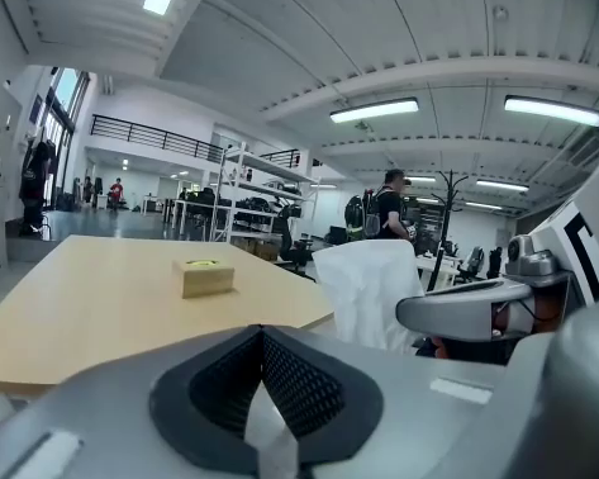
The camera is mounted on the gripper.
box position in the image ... (207,279)
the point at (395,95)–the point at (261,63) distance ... 5.8 feet
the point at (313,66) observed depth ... 6.0 feet
